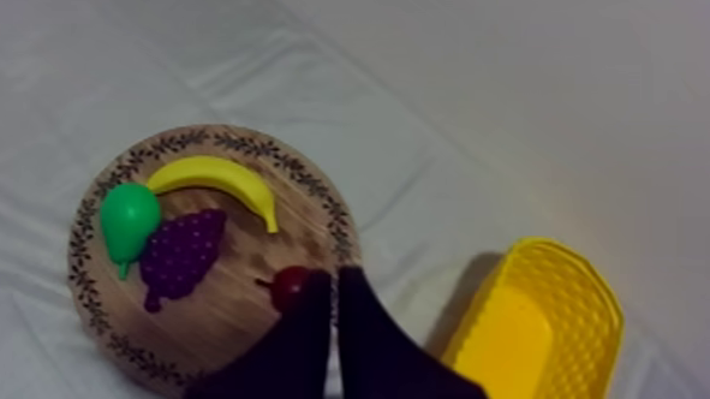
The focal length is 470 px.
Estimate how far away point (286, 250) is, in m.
0.48
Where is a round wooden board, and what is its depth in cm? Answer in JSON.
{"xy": [169, 346], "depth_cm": 39.5}
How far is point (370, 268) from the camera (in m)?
0.50
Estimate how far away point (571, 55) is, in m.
0.48
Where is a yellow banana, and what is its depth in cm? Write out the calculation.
Position in the image: (198, 171)
Edge pixels: (164, 167), (274, 205)
Size in pixels = √((274 - 164)² + (205 - 167)²) = 116 px
True size ≈ 12.4 cm
Depth = focal length × true size / size in pixels = 470 × 12.4 / 116 = 50.2 cm
